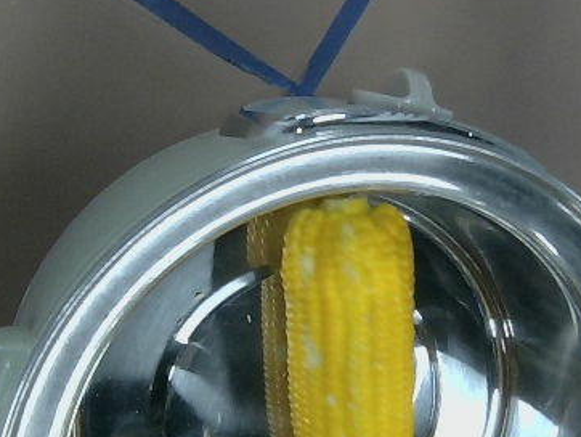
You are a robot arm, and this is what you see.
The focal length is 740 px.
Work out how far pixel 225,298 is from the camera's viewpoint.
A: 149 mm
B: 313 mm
B: 313 mm
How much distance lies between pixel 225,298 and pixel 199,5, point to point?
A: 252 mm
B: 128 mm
B: 128 mm
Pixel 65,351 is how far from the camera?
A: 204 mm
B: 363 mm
A: 204 mm
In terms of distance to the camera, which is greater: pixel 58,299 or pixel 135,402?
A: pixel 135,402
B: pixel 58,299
A: pixel 135,402
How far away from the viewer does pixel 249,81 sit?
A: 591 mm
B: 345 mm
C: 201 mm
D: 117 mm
B: 345 mm
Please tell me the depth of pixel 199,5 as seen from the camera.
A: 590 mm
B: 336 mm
B: 336 mm
